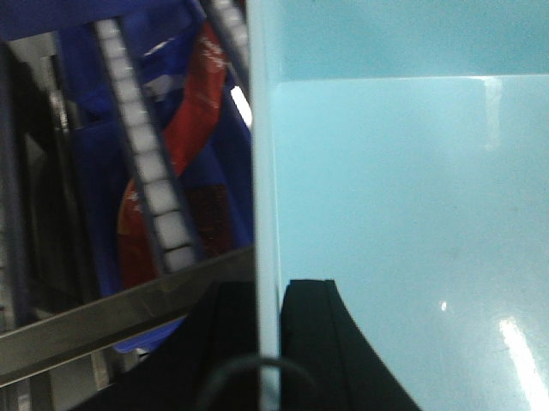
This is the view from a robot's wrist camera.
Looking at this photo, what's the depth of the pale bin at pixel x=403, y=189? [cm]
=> It's about 20.9cm away.
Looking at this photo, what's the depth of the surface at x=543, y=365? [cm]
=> It's about 18.3cm away.
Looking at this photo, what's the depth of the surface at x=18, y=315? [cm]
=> It's about 36.0cm away.
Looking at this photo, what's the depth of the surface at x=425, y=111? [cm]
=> It's about 22.3cm away.
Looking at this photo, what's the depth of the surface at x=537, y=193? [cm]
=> It's about 20.7cm away.
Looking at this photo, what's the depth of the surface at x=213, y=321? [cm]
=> It's about 9.2cm away.
